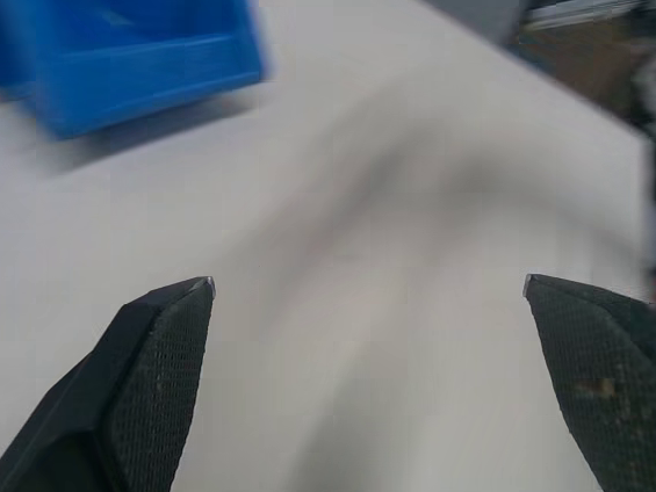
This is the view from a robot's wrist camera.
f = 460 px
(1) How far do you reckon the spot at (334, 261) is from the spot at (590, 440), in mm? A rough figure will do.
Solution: 147 mm or so.
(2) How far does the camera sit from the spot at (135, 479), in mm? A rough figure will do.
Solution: I'd estimate 63 mm.
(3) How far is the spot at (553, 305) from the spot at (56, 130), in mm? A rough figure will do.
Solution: I'd say 187 mm.
